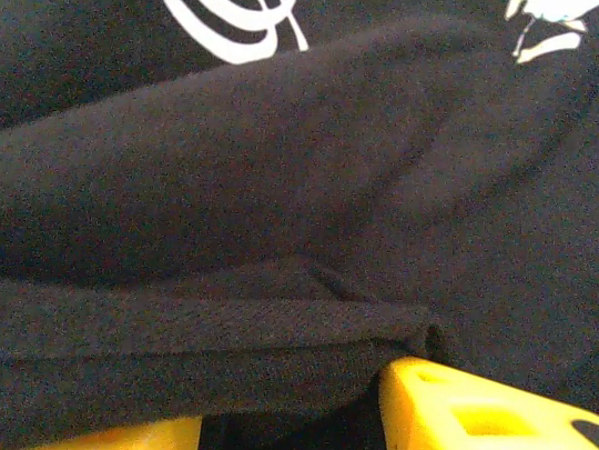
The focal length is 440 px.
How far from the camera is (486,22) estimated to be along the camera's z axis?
5.32 inches

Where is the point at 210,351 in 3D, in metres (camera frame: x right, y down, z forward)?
(-0.013, 0.018, 0.062)

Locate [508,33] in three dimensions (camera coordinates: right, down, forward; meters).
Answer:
(0.065, -0.059, 0.135)

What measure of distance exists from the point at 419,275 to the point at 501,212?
0.104 feet

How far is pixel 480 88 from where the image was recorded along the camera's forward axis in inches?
5.21

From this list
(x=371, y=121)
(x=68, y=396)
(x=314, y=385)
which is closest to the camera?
(x=68, y=396)

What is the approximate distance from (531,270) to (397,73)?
68mm

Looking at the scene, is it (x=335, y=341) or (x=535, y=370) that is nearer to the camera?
(x=335, y=341)

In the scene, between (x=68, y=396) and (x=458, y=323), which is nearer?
(x=68, y=396)

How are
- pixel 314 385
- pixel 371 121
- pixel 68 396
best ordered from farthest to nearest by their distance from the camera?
1. pixel 371 121
2. pixel 314 385
3. pixel 68 396

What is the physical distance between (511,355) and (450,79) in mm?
80

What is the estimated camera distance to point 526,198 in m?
0.130

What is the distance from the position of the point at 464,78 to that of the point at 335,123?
0.161ft

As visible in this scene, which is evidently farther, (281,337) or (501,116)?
(501,116)

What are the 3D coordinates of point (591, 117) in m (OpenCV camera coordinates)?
(0.089, -0.033, 0.134)

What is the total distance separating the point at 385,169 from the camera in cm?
11.9

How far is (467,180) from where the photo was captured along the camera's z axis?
12.4cm

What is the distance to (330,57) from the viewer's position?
0.107m

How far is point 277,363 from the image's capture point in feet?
0.222

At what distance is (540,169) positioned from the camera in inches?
5.18

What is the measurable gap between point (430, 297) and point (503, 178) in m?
0.040

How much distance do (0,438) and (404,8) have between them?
13.9cm

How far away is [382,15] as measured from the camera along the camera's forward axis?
0.131m
